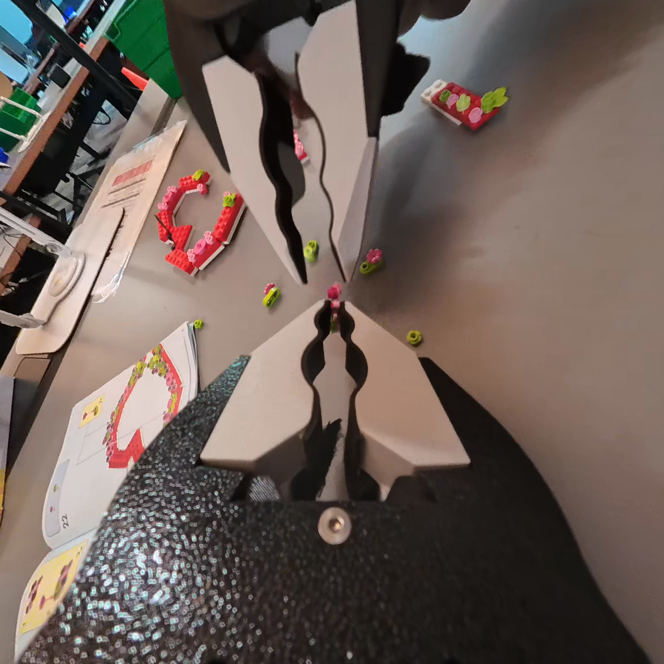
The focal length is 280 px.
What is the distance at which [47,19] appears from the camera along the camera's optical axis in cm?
47.8

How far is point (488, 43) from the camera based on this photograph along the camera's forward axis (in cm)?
19.8

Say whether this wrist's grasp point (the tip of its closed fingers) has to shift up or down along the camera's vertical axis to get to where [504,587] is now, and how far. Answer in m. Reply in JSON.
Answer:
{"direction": "down", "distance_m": 0.054}

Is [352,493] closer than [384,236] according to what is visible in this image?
Yes

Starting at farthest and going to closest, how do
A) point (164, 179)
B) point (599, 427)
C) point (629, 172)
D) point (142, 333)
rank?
1. point (164, 179)
2. point (142, 333)
3. point (629, 172)
4. point (599, 427)

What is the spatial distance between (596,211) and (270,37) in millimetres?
166

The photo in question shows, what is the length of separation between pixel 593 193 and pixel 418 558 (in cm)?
17.6

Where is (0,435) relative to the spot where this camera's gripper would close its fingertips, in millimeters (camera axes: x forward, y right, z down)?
(168, -381, 134)

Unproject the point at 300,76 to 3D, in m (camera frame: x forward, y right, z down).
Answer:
(0.110, -0.012, -0.101)

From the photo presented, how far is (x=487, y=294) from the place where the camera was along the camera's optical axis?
0.461ft

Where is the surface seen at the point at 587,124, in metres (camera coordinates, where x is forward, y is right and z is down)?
(0.147, 0.134, -0.109)

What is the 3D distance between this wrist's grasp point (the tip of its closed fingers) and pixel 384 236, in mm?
65

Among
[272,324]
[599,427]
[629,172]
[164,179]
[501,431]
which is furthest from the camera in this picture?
[164,179]

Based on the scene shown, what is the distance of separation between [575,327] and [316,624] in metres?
0.14

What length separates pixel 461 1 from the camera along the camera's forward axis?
0.488 feet

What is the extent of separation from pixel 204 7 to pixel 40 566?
0.36 meters

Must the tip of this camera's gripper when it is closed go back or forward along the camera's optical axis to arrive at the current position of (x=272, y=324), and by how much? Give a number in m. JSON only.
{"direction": "forward", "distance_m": 0.048}

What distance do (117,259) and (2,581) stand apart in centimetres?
33.2

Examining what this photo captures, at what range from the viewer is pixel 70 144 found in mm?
1419

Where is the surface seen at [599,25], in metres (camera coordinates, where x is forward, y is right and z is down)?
(0.162, 0.156, -0.179)

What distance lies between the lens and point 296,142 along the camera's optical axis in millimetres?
248

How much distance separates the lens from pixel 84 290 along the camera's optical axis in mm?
365

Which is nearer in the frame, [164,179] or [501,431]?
[501,431]

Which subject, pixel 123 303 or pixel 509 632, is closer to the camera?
pixel 509 632

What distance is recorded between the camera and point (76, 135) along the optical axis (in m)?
1.44

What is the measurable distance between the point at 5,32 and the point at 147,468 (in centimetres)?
804.0

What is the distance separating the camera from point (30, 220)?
1.20 meters
